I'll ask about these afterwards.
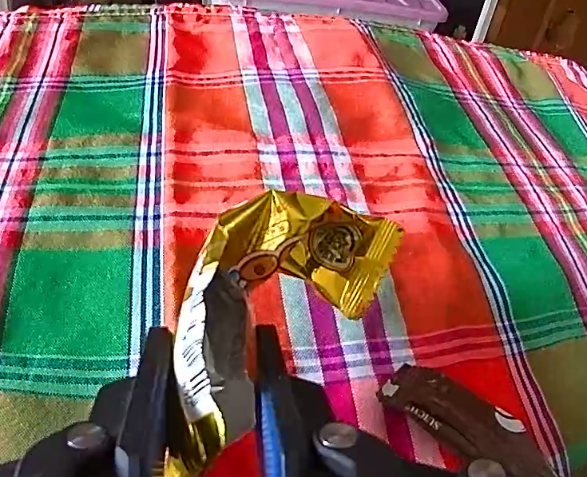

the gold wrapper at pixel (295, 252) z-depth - 13.6 centimetres
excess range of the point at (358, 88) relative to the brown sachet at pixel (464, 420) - 12.4 centimetres
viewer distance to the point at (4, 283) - 14.6 centimetres
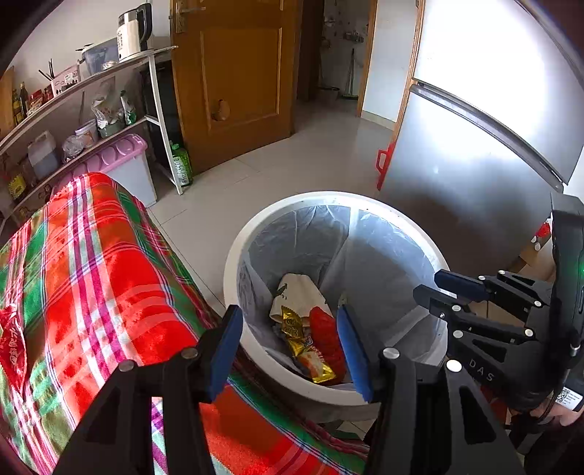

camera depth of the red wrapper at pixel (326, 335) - 25.4 centimetres
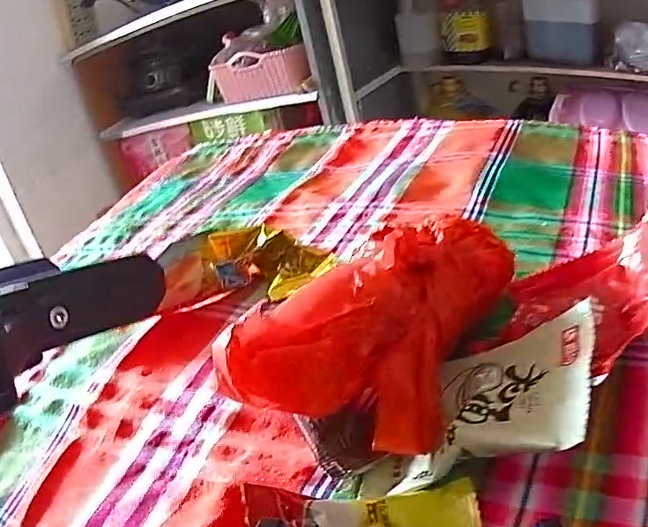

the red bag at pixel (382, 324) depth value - 15.5 centimetres
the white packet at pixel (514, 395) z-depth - 14.6 centimetres
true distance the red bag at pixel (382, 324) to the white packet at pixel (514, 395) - 4.3 centimetres
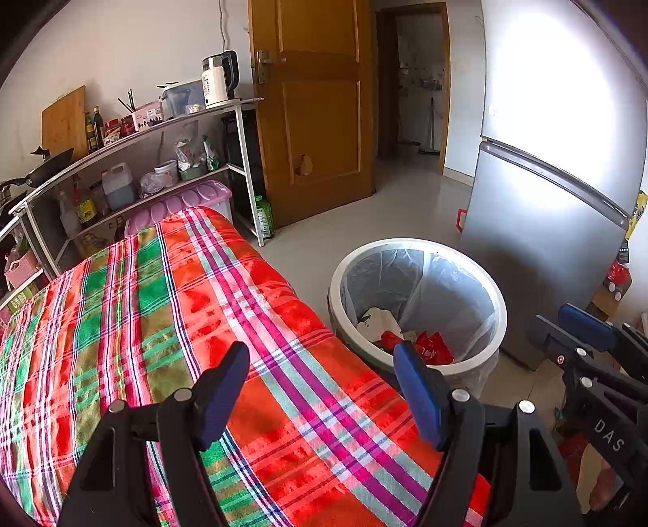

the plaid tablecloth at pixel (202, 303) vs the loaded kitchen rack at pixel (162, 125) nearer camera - the plaid tablecloth
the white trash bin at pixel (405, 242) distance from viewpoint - 38.4 centimetres
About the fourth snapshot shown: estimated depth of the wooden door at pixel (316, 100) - 105.5 centimetres
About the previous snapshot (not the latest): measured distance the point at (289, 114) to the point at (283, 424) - 110.3 centimetres
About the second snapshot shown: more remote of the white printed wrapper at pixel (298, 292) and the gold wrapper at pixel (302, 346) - the white printed wrapper
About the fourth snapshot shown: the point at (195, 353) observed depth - 18.9 centimetres
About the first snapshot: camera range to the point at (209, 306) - 10.0 centimetres
